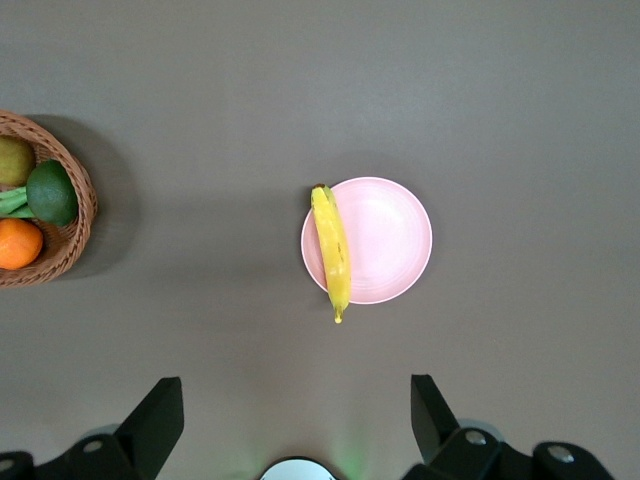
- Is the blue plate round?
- The plate is round, but it's pink, not blue.
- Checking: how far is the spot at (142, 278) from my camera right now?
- 0.619 m.
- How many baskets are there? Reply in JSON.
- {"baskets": 1}
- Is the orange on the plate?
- No, it's in the basket.
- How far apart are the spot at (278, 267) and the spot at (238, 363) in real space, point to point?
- 0.185 m.
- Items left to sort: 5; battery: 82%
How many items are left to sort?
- There are 5 items left to sort.
